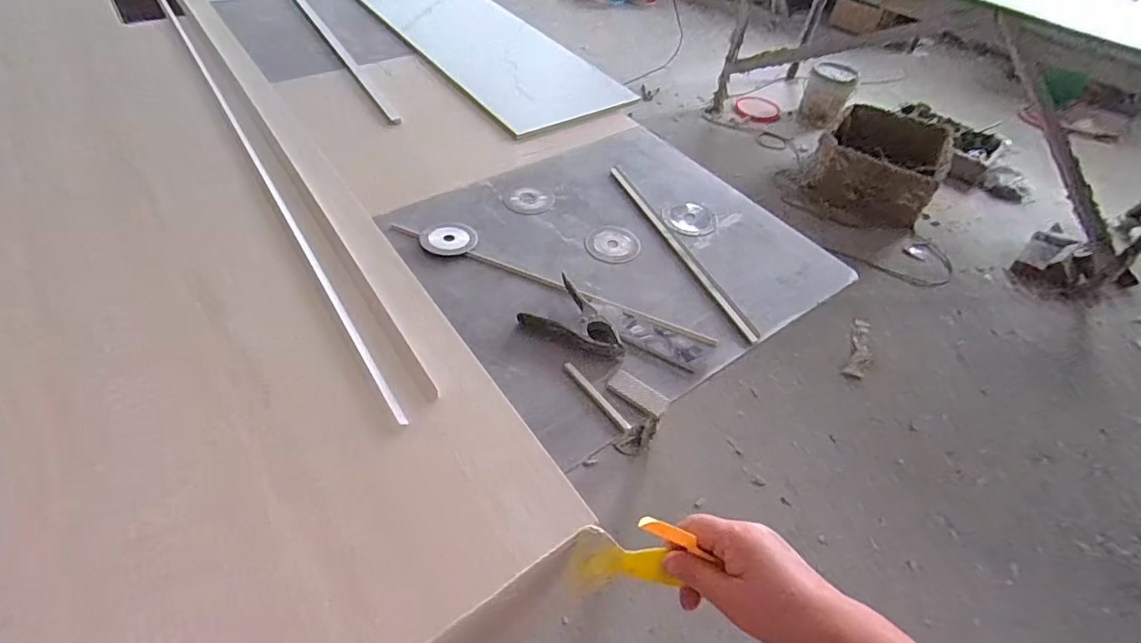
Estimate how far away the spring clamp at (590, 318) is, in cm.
78.9
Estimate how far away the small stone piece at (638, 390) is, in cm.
73.4
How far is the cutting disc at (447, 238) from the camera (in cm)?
92.9
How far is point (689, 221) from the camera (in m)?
1.003
